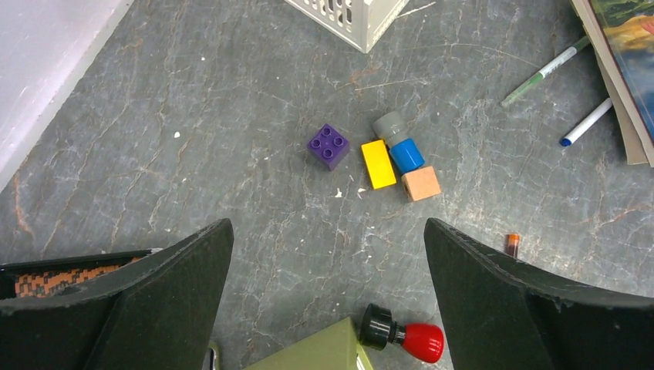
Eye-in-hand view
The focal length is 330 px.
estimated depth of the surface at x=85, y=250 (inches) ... 14.9
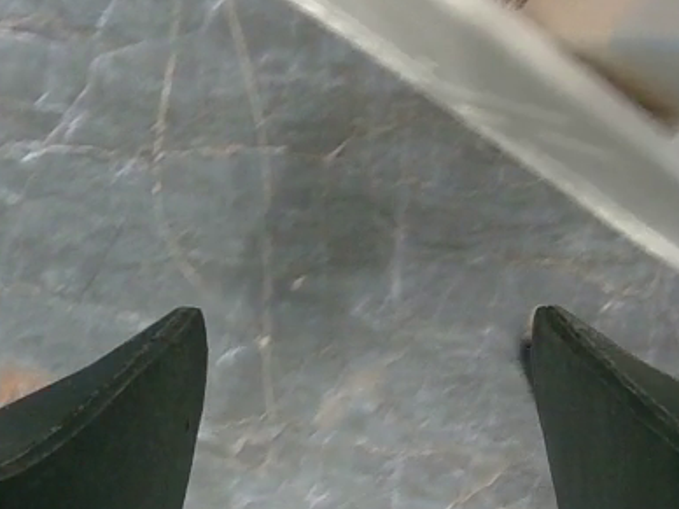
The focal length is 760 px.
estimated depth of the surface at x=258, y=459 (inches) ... 7.5
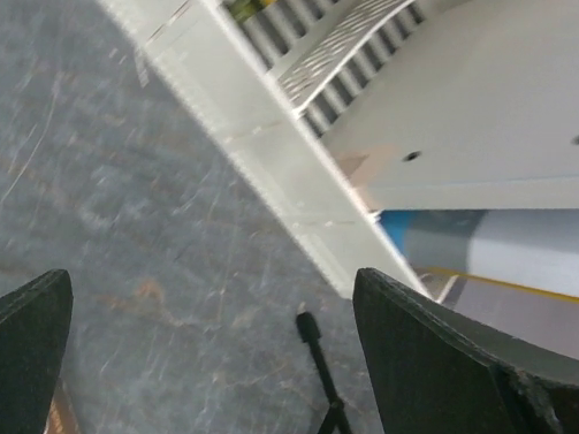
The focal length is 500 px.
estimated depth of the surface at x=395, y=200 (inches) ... 11.3
